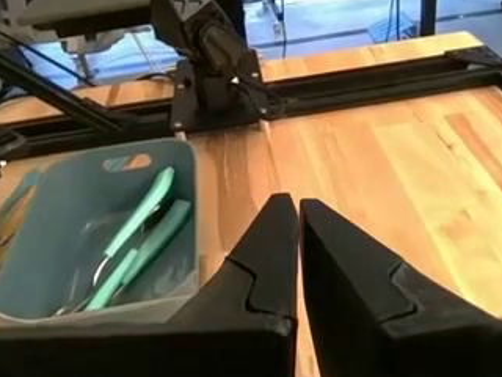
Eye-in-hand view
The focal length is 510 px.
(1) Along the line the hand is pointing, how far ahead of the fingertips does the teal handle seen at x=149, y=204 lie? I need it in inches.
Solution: The teal handle seen at x=149, y=204 is 12.8 in ahead.
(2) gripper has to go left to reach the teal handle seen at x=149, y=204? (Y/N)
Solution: Y
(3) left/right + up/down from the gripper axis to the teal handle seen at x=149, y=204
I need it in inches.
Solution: Shift 4.5 in left and 7.1 in down.
